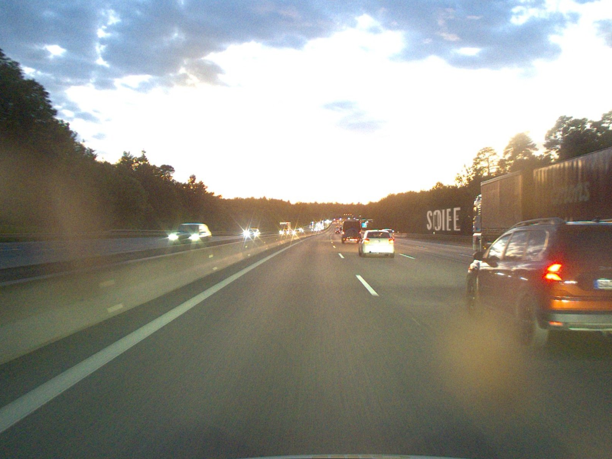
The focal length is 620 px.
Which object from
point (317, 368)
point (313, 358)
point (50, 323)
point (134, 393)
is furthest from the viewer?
point (50, 323)

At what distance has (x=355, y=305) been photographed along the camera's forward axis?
1278cm

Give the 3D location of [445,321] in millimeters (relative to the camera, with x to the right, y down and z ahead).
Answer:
(2369, 1495, 10402)

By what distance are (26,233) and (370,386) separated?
2546 inches

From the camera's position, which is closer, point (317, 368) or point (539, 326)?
point (317, 368)

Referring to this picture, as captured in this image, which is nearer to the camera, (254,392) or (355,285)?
(254,392)

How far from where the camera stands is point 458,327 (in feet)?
32.2

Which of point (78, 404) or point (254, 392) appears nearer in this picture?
point (78, 404)

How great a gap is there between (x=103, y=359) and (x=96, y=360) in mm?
78

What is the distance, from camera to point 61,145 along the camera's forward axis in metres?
77.5

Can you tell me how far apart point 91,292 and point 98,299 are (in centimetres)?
31

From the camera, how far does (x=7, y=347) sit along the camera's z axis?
7033 mm

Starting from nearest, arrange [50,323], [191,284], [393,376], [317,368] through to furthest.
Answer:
[393,376]
[317,368]
[50,323]
[191,284]

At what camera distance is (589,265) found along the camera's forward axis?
255 inches

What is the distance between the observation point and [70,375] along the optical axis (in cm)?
661

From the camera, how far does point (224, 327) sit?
9749 millimetres

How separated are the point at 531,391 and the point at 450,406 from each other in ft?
3.41

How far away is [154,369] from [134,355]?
2.92 ft

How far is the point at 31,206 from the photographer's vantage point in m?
76.0

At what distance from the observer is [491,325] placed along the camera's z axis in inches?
393

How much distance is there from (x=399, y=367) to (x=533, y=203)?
20681 mm

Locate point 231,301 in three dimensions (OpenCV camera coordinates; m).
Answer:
(-1.58, 1.46, 13.14)

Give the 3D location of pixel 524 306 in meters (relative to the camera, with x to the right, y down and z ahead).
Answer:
(2.99, 1.01, 8.37)
